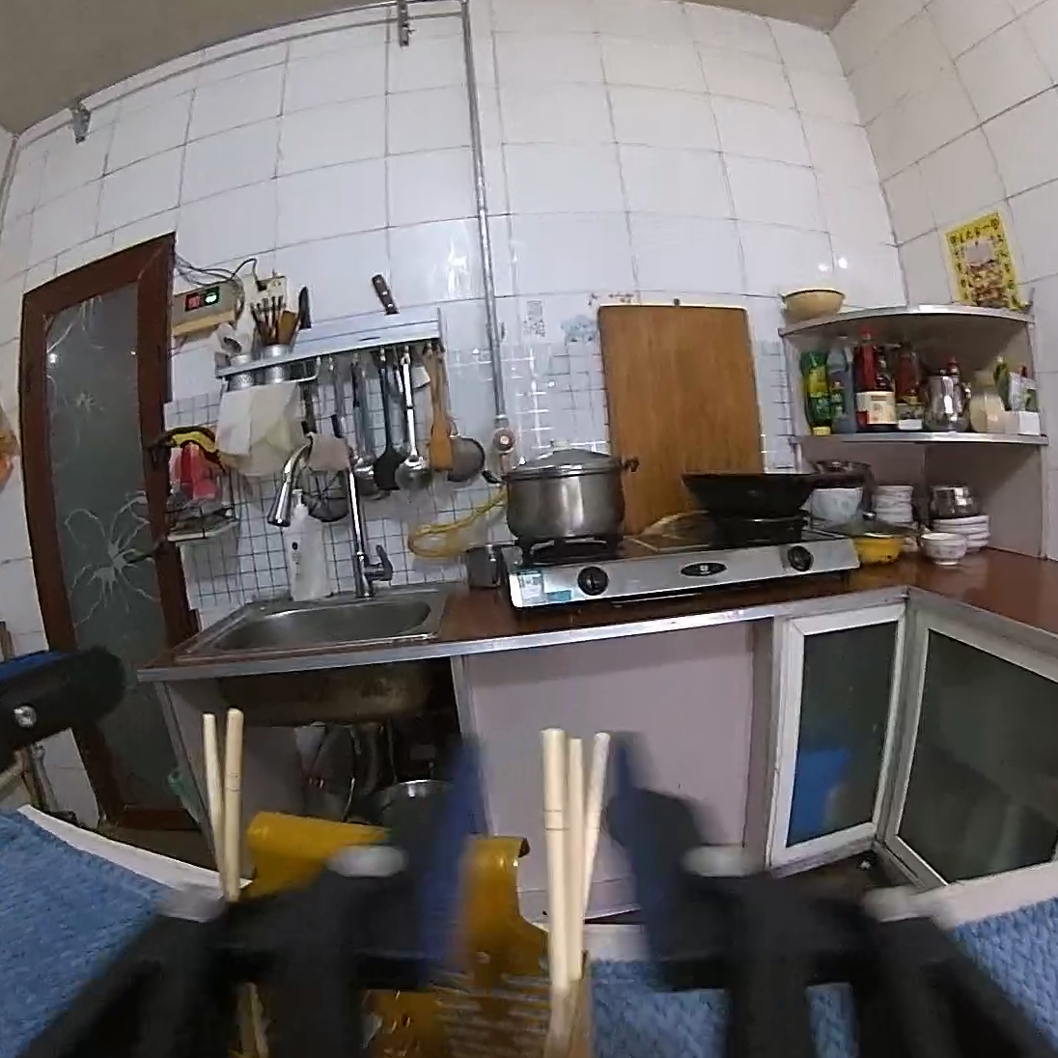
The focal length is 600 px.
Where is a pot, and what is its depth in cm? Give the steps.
Pixel: (568, 492)
Endpoints: (507, 501), (622, 490)
Apparent size = √((622 - 507)² + (501 - 490)²) = 116 px
Actual size ≈ 23.1 cm
Distance from the camera = focal length × actual size / apparent size = 600 × 23.1 / 116 = 119.5 cm
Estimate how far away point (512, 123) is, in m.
1.301
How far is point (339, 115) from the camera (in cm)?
124.4
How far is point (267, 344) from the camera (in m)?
1.304
